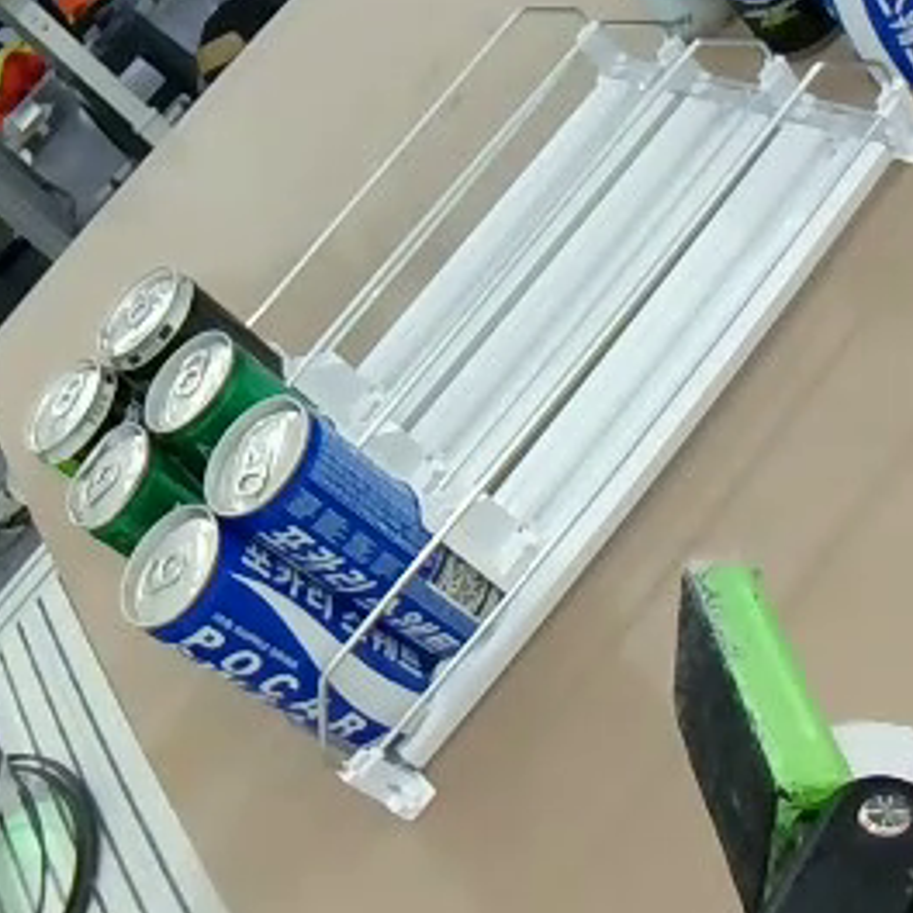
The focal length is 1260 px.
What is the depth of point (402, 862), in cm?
47.8
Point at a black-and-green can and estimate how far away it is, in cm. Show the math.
Location: (216, 378)
Endpoints: (157, 441), (251, 354)
Size in pixels = √((251 − 157)² + (441 − 354)²) = 128 px
Physical size ≈ 5.3 cm
Distance = focal length × physical size ÷ size in pixels = 1260 × 5.3 ÷ 128 = 52.2 cm
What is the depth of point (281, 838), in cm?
52.7
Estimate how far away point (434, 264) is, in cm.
72.3
